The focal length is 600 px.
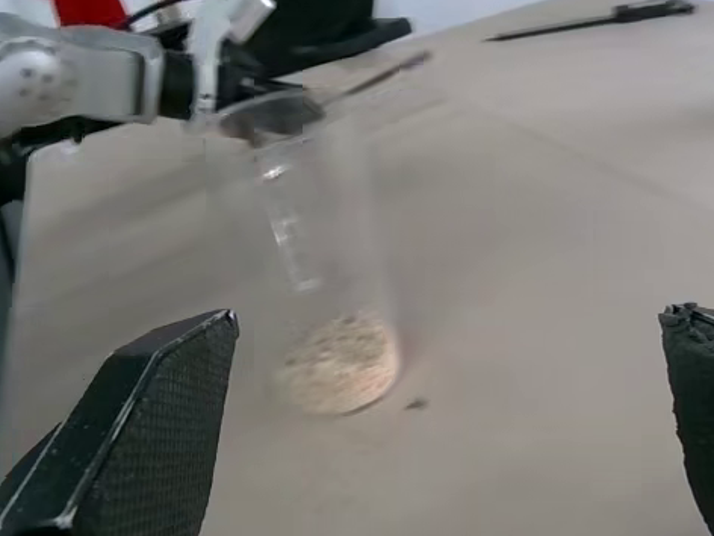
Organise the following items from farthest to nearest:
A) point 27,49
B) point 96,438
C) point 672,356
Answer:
point 27,49 → point 672,356 → point 96,438

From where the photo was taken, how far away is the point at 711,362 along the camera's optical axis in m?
0.079

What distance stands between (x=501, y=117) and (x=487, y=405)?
32.8cm

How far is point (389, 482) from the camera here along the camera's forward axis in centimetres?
22.3

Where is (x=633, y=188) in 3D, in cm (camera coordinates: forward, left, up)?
(36.3, -17.2, 4.9)

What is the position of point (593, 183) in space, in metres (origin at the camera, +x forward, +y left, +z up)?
(0.379, -0.153, 0.054)

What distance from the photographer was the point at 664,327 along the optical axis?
0.094m

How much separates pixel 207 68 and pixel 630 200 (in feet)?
0.963

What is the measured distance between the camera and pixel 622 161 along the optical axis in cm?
39.7

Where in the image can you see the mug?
(312, 224)

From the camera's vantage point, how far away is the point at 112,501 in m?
0.061

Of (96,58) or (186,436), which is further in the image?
(96,58)

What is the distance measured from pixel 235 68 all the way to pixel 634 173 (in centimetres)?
28.6

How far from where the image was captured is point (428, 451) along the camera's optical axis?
230 mm

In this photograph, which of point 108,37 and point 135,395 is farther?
point 108,37

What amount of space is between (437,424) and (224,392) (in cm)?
16.0

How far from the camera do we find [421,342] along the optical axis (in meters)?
0.282

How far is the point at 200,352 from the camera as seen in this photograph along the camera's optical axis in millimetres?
87
